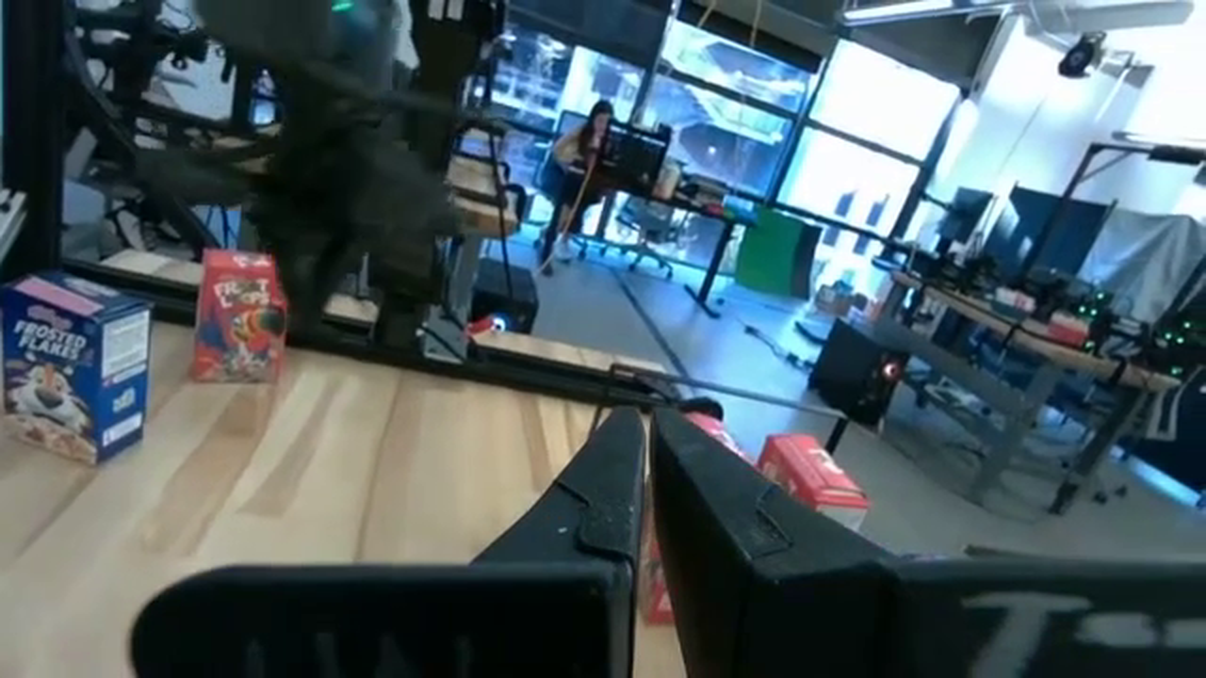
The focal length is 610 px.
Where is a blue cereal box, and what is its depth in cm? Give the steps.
Pixel: (78, 326)
Opposite edges: (75, 277), (75, 458)
Apparent size = 458 − 277 = 181 px
Physical size ≈ 13.0 cm
Depth = focal length × physical size / apparent size = 610 × 13.0 / 181 = 43.8 cm
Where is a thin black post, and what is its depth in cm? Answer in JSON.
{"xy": [34, 121], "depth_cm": 56.6}
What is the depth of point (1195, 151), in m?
3.303
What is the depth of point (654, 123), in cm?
460.6
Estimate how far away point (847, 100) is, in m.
4.807
